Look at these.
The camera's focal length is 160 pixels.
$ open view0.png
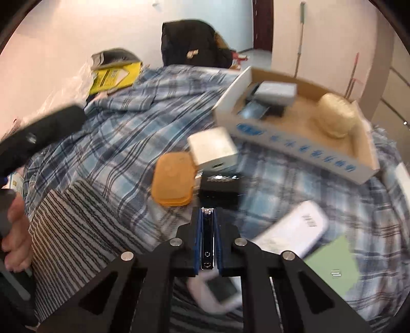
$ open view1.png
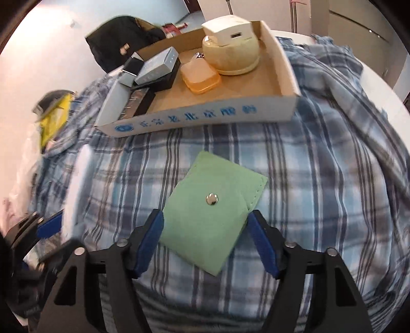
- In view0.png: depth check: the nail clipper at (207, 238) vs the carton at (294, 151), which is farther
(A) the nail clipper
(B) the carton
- (B)
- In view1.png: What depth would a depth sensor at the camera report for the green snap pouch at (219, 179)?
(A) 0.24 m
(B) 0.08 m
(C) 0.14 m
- (C)
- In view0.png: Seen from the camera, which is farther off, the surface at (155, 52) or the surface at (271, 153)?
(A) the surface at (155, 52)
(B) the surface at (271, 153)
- (A)
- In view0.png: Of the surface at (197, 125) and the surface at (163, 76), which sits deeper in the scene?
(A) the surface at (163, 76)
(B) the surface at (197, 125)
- (A)
